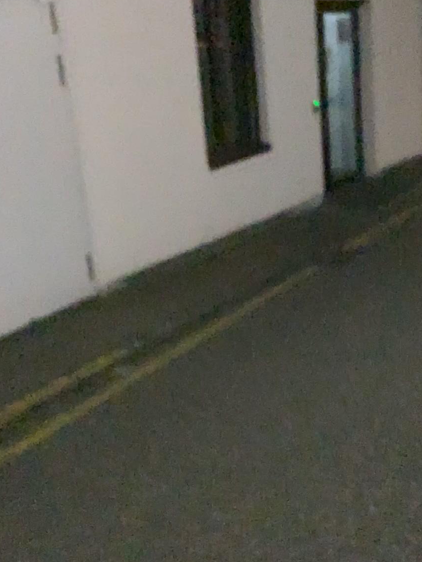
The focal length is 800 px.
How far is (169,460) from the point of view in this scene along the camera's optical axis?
3278mm

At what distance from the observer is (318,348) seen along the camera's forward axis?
432cm

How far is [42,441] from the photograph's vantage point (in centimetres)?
357

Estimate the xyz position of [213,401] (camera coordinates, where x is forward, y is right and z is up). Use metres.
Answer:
(3.82, 0.02, -0.57)

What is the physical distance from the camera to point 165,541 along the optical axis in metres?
2.70

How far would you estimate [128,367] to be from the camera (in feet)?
14.2

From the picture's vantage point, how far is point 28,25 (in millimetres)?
4897

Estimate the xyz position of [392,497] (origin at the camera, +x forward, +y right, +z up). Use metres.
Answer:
(2.80, 0.64, -0.76)

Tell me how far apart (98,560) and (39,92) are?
3243 millimetres

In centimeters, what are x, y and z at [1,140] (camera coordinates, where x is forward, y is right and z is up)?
(476, -124, 83)

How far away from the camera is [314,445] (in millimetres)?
3254

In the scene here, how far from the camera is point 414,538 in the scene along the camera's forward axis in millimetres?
2552

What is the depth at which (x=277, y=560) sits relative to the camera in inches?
99.3
